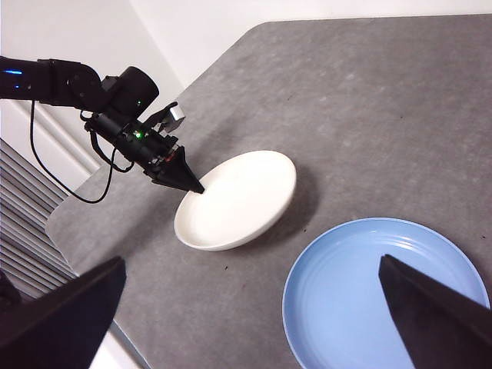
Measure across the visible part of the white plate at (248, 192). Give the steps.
True size ≈ 19.1 cm
Edges: (183, 242), (290, 161)
Size in pixels = sqrt((290 - 183)^2 + (242 - 161)^2) = 134 px
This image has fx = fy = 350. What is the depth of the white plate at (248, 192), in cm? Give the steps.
Distance = focal length * true size / size in pixels = 350 * 19.1 / 134 = 49.9 cm
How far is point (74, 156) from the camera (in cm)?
135.5
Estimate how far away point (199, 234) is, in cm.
50.8
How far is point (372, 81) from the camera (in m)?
0.61
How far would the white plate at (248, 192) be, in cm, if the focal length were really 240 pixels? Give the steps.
Distance = focal length * true size / size in pixels = 240 * 19.1 / 134 = 34.2 cm
